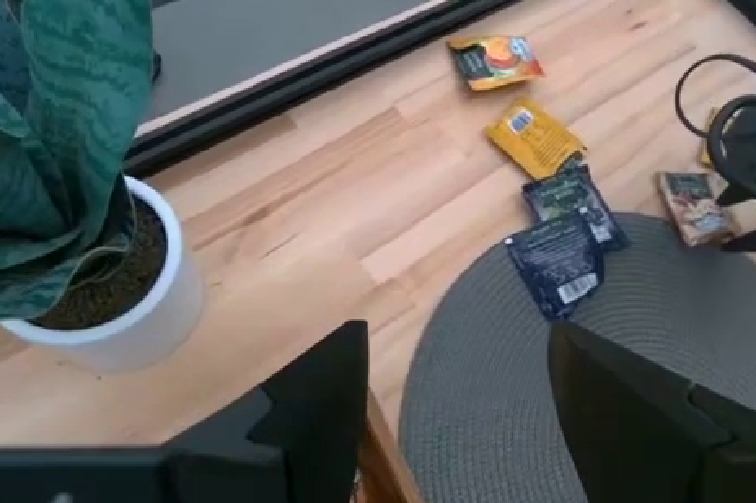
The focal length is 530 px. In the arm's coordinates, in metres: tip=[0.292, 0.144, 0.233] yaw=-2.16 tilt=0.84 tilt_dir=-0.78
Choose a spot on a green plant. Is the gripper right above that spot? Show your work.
Green plant: at (56, 121)
Spot straight below the gripper: (348, 465)
Offset right in the picture: about -0.135 m
Offset up in the picture: about 0.107 m
Picture right, in the arm's axes = (cos(yaw), sin(yaw)) = (cos(-2.16), sin(-2.16)) = (-0.556, -0.831)
Picture up, in the arm's axes = (-sin(yaw), cos(yaw)) = (0.831, -0.556)
Move = offset right * picture right + offset up * picture up = -0.135 * (-0.556, -0.831) + 0.107 * (0.831, -0.556) = (0.164, 0.053) m
New position = tip + move = (0.292, 0.144) + (0.164, 0.053) = (0.456, 0.197) m
Length of the move = sqrt(0.164^2 + 0.053^2) = 0.172 m
Lined up (within 0.02 m)? 0.172 >= 0.02, so no
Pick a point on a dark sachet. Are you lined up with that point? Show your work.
Dark sachet: at (556, 249)
Spot straight below the gripper: (348, 465)
Offset right in the picture: about 0.142 m
Offset up in the picture: about 0.149 m
Picture right, in the arm's axes = (cos(yaw), sin(yaw)) = (cos(-2.16), sin(-2.16)) = (-0.556, -0.831)
Picture up, in the arm's axes = (-sin(yaw), cos(yaw)) = (0.831, -0.556)
Move = offset right * picture right + offset up * picture up = 0.142 * (-0.556, -0.831) + 0.149 * (0.831, -0.556) = (0.045, -0.201) m
New position = tip + move = (0.292, 0.144) + (0.045, -0.201) = (0.337, -0.057) m
Length of the move = sqrt(0.045^2 + (-0.201)^2) = 0.206 m
Lined up (within 0.02 m)? 0.206 >= 0.02, so no
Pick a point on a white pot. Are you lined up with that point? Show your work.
White pot: at (113, 347)
Spot straight below the gripper: (348, 465)
Offset right in the picture: about -0.129 m
Offset up in the picture: about 0.049 m
Picture right, in the arm's axes = (cos(yaw), sin(yaw)) = (cos(-2.16), sin(-2.16)) = (-0.556, -0.831)
Picture up, in the arm's axes = (-sin(yaw), cos(yaw)) = (0.831, -0.556)
Move = offset right * picture right + offset up * picture up = -0.129 * (-0.556, -0.831) + 0.049 * (0.831, -0.556) = (0.112, 0.080) m
New position = tip + move = (0.292, 0.144) + (0.112, 0.080) = (0.404, 0.224) m
Length of the move = sqrt(0.112^2 + 0.080^2) = 0.138 m
Lined up (within 0.02 m)? 0.138 >= 0.02, so no
